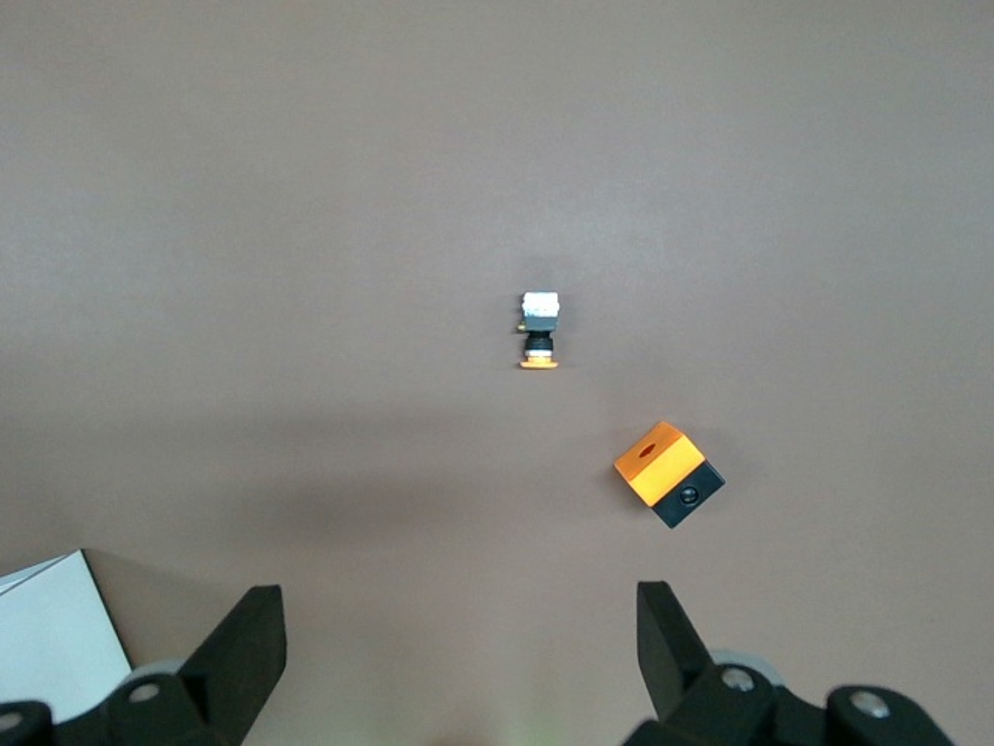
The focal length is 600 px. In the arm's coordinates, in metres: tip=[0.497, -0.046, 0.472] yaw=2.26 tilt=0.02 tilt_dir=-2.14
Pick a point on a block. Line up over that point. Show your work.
Block: pixel (663, 467)
Going straight down, the gripper lands at: (489, 388)
Gap right in the image ≈ 0.169 m
Gap up in the image ≈ -0.069 m
Image right, in the arm's axes = (cos(yaw), sin(yaw)) = (cos(2.26), sin(2.26)) = (-0.636, 0.772)
Image up, in the arm's axes = (-sin(yaw), cos(yaw)) = (-0.772, -0.636)
Move = gap right · image right + gap up · image up = 0.169 · (-0.636, 0.772) + (-0.069) · (-0.772, -0.636) = (-0.054, 0.174) m
New position = tip + move = (0.497, -0.046) + (-0.054, 0.174) = (0.443, 0.128) m
Distance to move = √((-0.054)² + 0.174²) = 0.182 m
Lined up before the move (within 0.02 m)? 0.182 ≥ 0.02, so no
